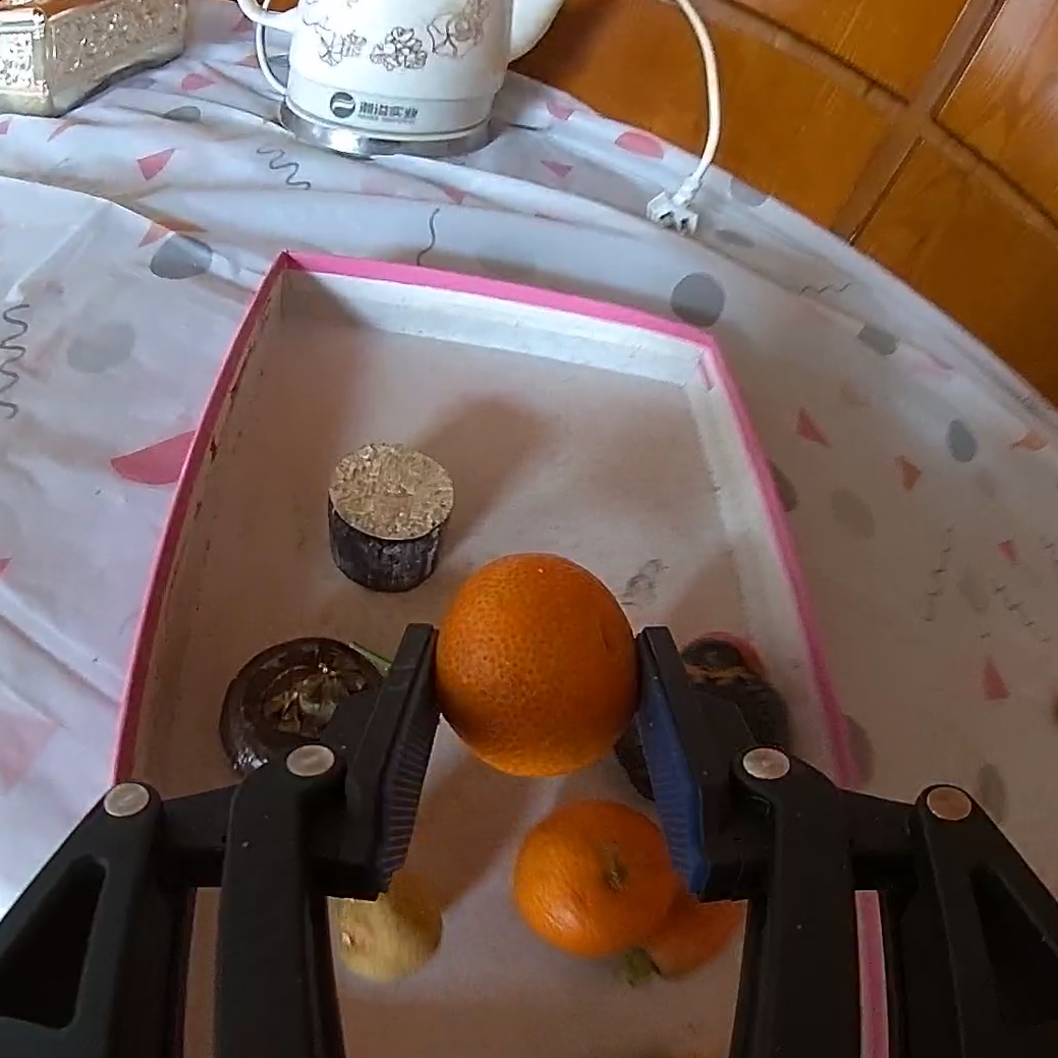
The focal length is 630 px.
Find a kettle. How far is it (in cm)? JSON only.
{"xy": [406, 28], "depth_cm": 28.2}
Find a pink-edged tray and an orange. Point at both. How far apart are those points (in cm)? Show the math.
Pink-edged tray: pixel (593, 432), depth ≈ 24.0 cm
Orange: pixel (537, 648), depth ≈ 9.7 cm
Offset in the image plane ≈ 5.0 cm
Depth offset = 24.0 - 9.7 = 14.3 cm
Straight-line distance = √(offset in the image plane² + depth offset²) = √(5.0² + 14.3²) = 15.1 cm
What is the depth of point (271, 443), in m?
0.193
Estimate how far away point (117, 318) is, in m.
0.209
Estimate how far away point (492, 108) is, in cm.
41.3
